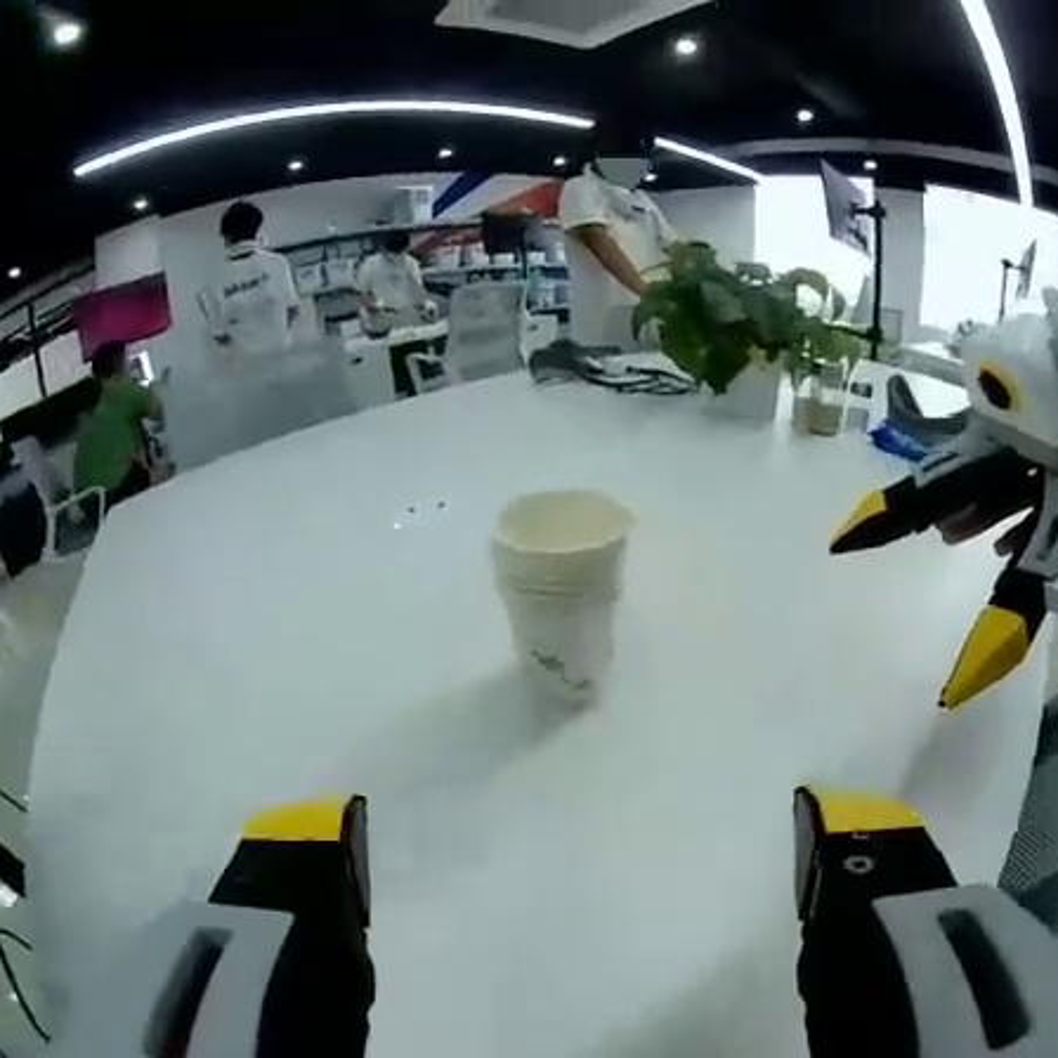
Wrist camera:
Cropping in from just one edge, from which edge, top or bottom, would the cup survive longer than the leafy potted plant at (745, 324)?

top

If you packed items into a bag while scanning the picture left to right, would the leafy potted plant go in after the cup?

yes

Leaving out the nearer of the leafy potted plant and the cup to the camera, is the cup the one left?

no

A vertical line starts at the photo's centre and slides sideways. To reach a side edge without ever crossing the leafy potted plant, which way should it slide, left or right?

left

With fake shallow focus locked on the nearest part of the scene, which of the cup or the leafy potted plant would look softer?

the leafy potted plant

